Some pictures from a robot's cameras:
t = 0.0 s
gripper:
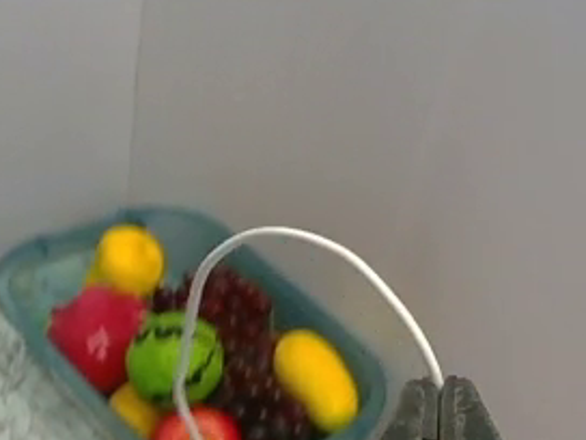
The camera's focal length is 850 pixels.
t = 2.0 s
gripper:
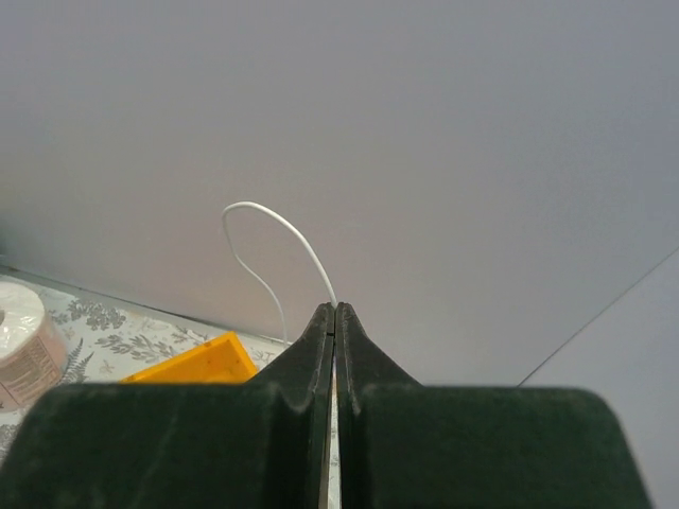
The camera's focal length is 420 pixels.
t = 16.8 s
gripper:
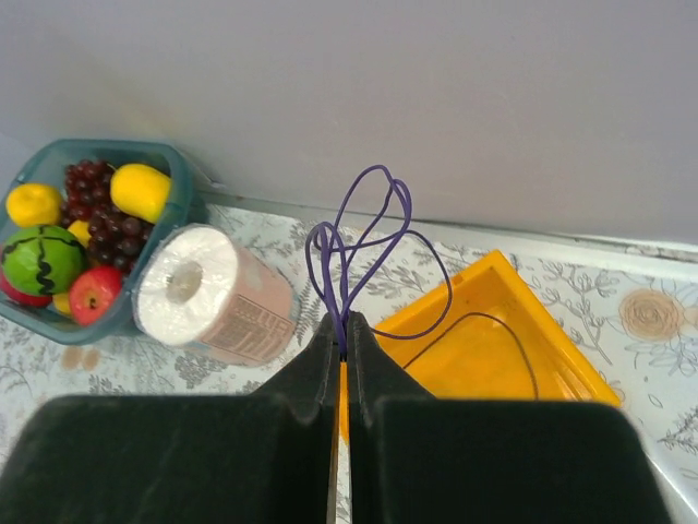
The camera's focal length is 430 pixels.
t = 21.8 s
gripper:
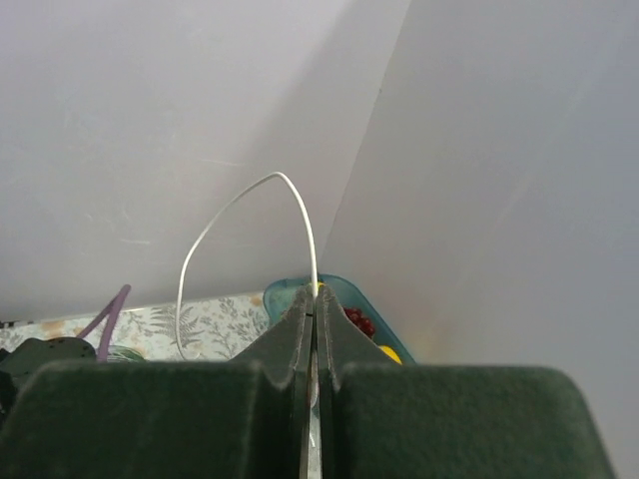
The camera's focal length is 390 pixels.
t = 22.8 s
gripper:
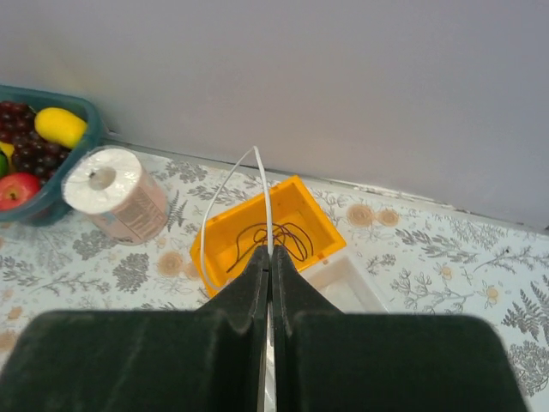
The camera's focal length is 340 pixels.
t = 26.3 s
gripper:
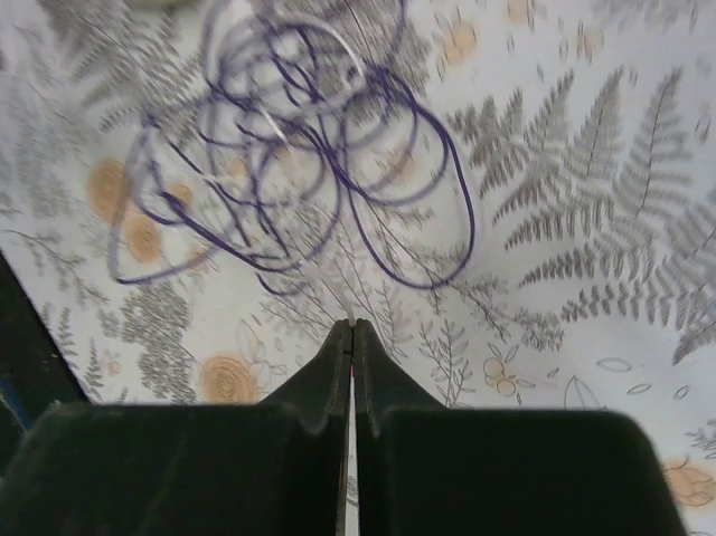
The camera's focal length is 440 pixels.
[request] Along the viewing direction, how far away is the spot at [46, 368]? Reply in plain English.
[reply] Depth: 31.7 centimetres.
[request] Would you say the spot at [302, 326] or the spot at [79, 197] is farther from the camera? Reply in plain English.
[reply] It's the spot at [79, 197].
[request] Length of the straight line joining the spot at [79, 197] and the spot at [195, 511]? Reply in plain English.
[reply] About 31.9 centimetres, straight-line.
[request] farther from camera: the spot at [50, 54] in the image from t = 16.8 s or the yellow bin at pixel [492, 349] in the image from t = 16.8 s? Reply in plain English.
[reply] The spot at [50, 54] in the image from t = 16.8 s, it's more distant.
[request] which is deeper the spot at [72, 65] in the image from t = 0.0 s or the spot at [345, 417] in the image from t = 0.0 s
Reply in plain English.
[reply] The spot at [72, 65] in the image from t = 0.0 s sits farther back.
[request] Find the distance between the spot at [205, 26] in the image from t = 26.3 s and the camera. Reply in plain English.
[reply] About 24.1 centimetres from the camera.
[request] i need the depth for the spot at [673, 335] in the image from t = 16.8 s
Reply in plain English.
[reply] Around 30.2 centimetres.
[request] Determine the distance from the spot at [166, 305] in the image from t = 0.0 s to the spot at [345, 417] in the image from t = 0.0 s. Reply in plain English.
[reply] Close to 22.0 centimetres.
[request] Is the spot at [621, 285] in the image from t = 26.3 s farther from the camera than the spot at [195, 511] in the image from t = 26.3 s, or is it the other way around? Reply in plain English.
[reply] the spot at [621, 285] in the image from t = 26.3 s
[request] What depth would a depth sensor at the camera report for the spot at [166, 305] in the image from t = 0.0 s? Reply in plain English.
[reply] It's 87.3 centimetres away.
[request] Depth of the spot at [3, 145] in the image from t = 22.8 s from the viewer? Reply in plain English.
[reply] It's 56.4 centimetres away.
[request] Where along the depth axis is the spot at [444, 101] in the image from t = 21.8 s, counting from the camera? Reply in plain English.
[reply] The camera is 71.6 centimetres from the spot at [444, 101] in the image from t = 21.8 s.
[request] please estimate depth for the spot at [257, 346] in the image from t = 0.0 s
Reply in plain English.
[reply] 83.4 centimetres.
